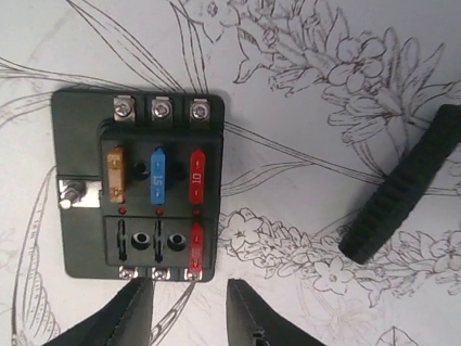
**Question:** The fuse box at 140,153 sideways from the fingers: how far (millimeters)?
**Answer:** Should be 15 mm left.

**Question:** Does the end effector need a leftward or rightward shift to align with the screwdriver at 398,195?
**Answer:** Right for the screwdriver at 398,195.

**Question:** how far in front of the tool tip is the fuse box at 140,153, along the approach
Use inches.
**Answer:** That'd be 1.8 in.

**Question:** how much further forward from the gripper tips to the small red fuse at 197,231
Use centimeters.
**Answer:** About 2.8 cm.

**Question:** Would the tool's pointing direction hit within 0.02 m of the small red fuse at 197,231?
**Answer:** yes

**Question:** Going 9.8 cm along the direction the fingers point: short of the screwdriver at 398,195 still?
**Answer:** no

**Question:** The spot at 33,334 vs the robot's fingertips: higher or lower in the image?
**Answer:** The spot at 33,334 is lower in the image.

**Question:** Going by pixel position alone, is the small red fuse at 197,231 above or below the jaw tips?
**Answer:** In the image, the small red fuse at 197,231 is above the jaw tips.

